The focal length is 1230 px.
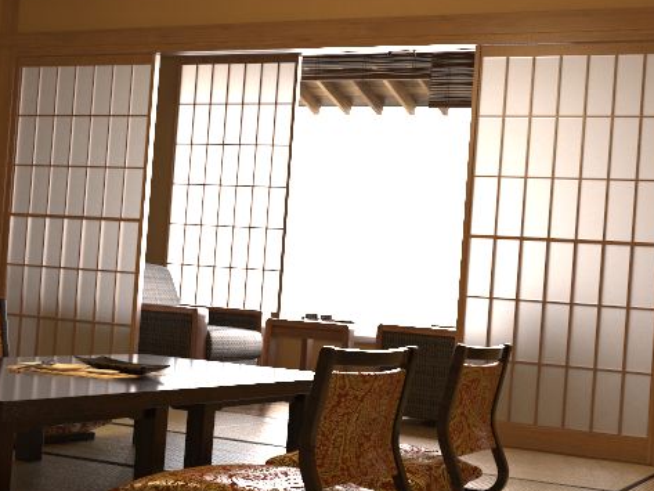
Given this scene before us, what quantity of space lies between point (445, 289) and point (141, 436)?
1069cm

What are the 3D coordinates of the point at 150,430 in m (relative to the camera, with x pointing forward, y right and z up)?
(3.78, -0.55, -0.57)

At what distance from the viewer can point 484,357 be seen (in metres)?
3.96

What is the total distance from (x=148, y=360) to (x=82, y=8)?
2.99m

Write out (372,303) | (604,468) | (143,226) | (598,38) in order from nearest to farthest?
(604,468)
(598,38)
(143,226)
(372,303)

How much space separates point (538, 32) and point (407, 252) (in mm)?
8750

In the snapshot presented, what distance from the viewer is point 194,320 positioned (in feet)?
23.2

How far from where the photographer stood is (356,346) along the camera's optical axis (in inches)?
317

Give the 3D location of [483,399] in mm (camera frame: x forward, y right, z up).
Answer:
(4041, 517, -508)

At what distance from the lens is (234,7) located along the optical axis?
666 cm

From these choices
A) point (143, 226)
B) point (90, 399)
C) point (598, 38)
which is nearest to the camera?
point (90, 399)

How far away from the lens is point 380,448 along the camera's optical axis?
3.34 meters

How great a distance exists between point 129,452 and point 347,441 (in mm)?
1791

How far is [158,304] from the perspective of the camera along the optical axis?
23.6ft

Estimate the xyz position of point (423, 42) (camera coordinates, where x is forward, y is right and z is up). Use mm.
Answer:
(6144, 484, 1015)

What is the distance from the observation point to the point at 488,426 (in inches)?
165

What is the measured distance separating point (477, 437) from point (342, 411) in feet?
3.31

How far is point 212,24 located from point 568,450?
9.74ft

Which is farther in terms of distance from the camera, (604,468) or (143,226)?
(143,226)

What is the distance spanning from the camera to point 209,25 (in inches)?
264

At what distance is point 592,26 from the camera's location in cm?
575

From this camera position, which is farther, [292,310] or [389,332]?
[292,310]

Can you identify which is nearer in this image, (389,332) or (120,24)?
(389,332)
